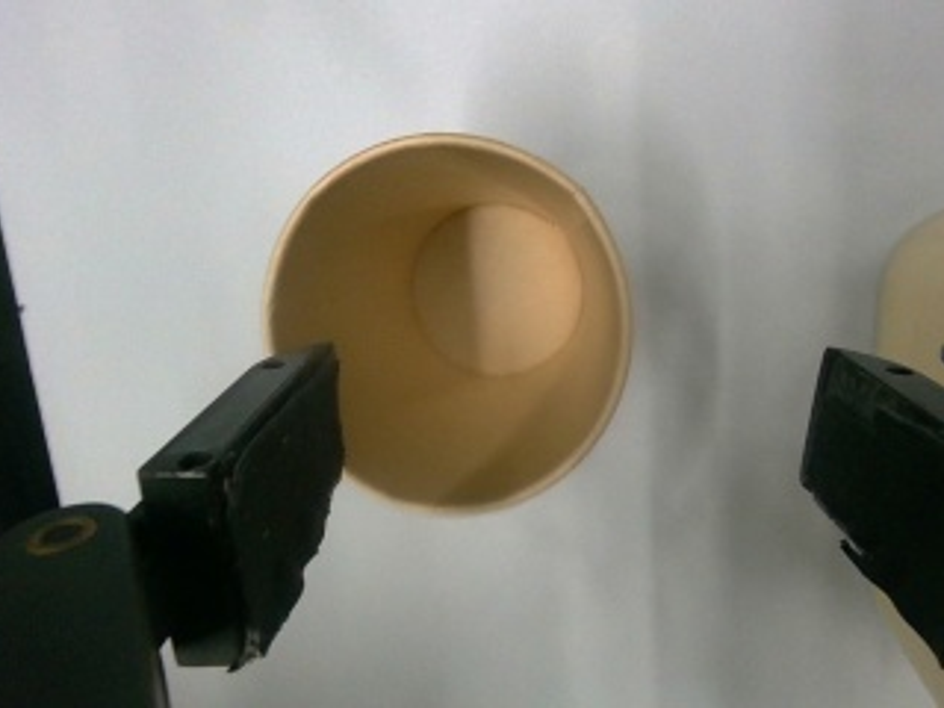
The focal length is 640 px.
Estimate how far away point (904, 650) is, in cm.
19.0
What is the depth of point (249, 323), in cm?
21.5
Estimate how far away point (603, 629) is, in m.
0.22
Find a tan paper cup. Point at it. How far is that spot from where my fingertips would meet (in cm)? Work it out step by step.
Where the fingertips would meet: at (560, 391), depth ≈ 11.2 cm
Tan paper cup: at (446, 269), depth ≈ 19.8 cm
Ahead = object depth − fingertip depth = 19.8 − 11.2 = 8.6 cm
Right of the fingertips ≈ -2.8 cm
Down from the fingertips ≈ -3.2 cm
Straight-line distance = √(ahead² + right² + down²) = √(8.6² + (-2.8)² + (-3.2)²) = 9.6 cm
